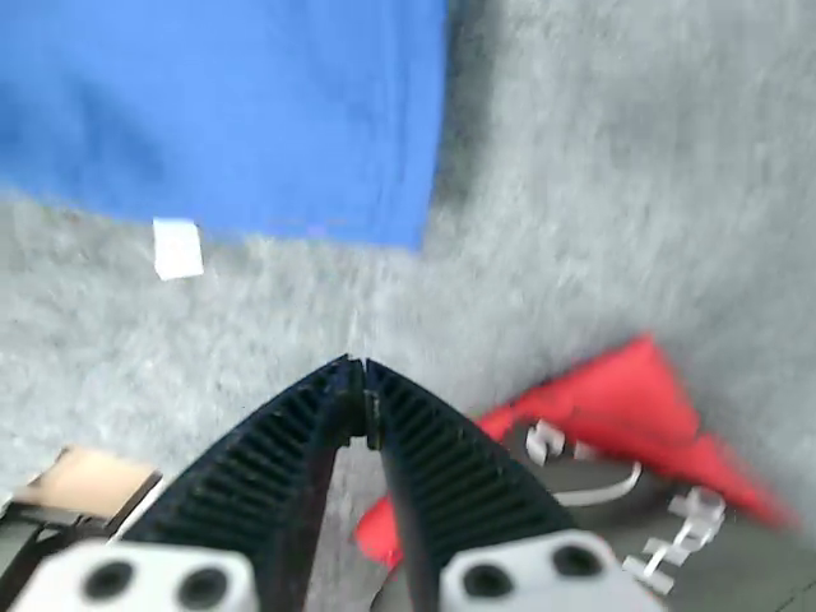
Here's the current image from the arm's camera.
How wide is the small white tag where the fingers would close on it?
1.6 cm.
